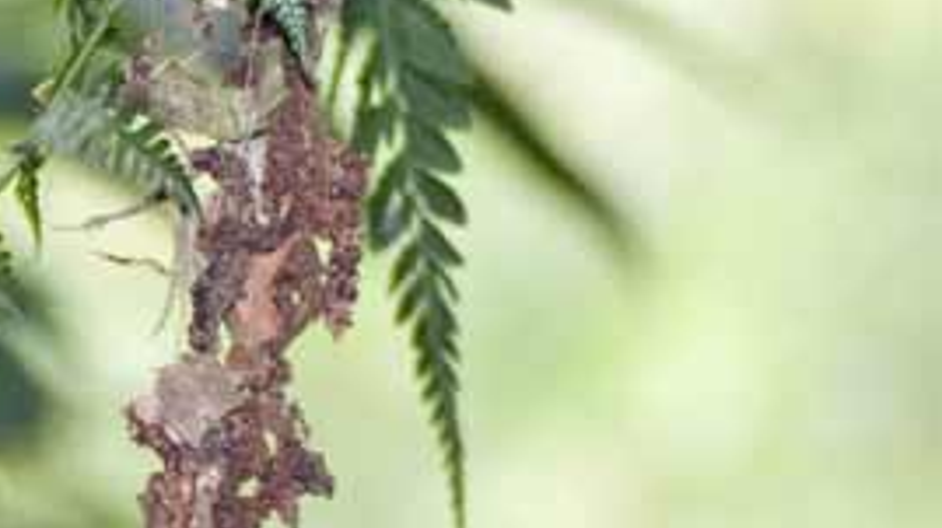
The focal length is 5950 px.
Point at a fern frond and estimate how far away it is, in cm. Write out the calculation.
Position in the image: (117, 145)
Endpoints: (50, 106), (197, 197)
Span in pixels = sqrt((197 - 50)**2 + (197 - 106)**2) = 173 px
Actual span ~ 3.4 cm
Distance from the camera = focal length * actual span / span in pixels = 5950 * 3.4 / 173 = 116.9 cm
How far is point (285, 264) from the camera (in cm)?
122.3
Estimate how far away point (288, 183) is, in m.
1.23
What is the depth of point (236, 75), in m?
1.24
